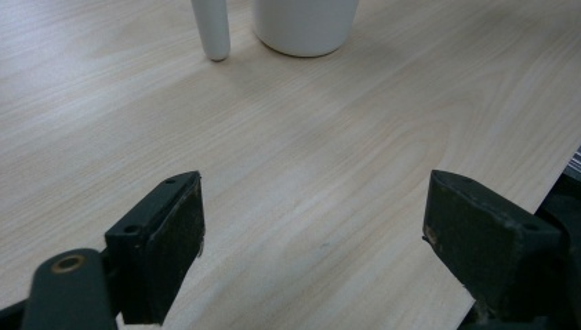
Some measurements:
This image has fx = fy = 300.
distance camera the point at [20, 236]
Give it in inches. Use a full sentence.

The scene depth at the point at [20, 236] is 5.0 inches.

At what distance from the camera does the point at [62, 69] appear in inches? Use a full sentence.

The estimated depth of the point at [62, 69] from the camera is 7.2 inches.

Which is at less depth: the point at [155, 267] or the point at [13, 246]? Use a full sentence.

Looking at the point at [155, 267] and the point at [13, 246], what sits nearer the lens is the point at [155, 267].

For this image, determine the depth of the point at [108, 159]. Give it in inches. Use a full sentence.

The point at [108, 159] has a depth from the camera of 5.9 inches.

